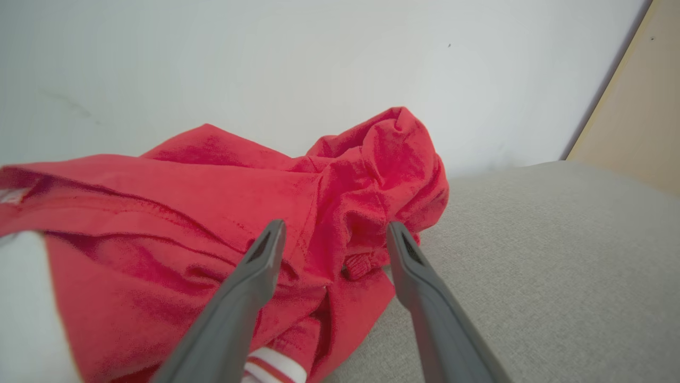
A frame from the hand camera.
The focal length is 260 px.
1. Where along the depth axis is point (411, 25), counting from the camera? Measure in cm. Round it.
Approx. 37 cm.
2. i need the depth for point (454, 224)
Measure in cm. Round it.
Approx. 27 cm.
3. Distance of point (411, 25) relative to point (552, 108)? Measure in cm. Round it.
Approx. 58 cm.
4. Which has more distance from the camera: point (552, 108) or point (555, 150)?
Point (555, 150).
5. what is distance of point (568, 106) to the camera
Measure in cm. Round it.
Approx. 72 cm.
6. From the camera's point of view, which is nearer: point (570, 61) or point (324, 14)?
Point (324, 14).
